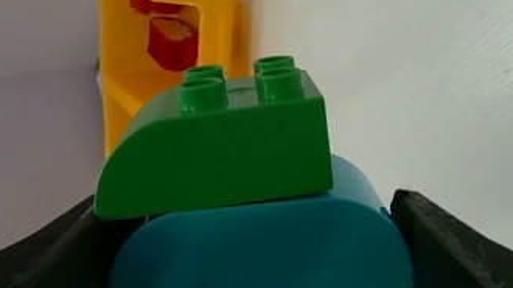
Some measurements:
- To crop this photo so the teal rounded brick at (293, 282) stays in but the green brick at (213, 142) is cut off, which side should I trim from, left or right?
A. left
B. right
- A.
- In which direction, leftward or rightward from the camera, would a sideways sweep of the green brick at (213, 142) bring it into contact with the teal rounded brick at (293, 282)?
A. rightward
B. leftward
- A.
